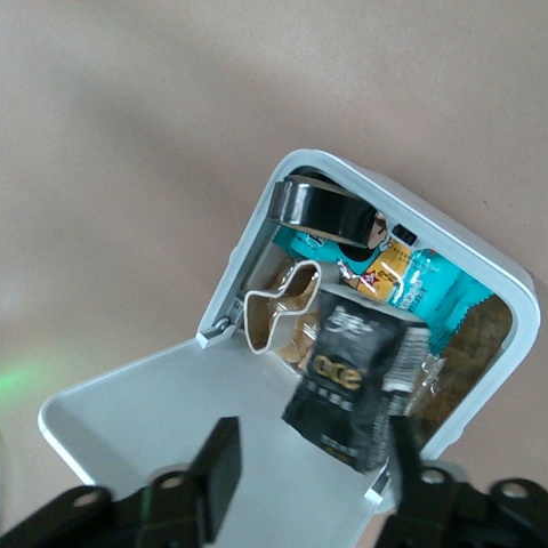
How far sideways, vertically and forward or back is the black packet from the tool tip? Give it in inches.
Right: 0.9 inches, then up: 1.0 inches, then forward: 1.2 inches.
